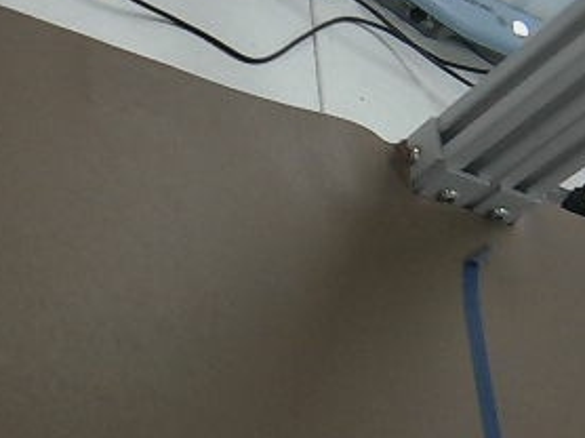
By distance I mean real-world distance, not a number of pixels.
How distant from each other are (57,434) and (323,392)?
0.12 metres

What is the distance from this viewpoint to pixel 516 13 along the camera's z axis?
2.592 ft

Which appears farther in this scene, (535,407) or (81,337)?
(535,407)

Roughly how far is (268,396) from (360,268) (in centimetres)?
8.9

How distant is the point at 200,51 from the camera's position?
0.61 meters

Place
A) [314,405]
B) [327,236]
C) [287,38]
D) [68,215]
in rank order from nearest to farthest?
[68,215], [314,405], [327,236], [287,38]

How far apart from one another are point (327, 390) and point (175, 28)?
296mm

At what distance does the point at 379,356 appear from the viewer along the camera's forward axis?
1.373ft

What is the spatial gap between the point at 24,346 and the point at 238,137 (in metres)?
0.15

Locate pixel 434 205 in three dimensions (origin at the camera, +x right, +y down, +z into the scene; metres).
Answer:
(0.069, -0.006, 0.492)

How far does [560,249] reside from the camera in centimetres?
53.7

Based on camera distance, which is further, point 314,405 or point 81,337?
point 314,405

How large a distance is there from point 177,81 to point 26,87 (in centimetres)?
7.5

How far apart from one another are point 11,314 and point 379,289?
17.6cm

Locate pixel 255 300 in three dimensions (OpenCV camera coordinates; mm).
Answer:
(-15, 33, 392)

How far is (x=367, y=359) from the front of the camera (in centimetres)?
41.4

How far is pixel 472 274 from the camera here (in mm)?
483

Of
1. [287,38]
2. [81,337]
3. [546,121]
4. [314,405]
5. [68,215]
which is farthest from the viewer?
[287,38]

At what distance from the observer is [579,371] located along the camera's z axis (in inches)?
19.42

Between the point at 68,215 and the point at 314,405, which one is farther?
the point at 314,405

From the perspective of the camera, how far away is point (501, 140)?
479 millimetres

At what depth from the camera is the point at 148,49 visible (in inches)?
22.96

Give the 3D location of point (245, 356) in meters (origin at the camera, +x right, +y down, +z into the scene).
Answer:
(-0.018, 0.053, 0.375)
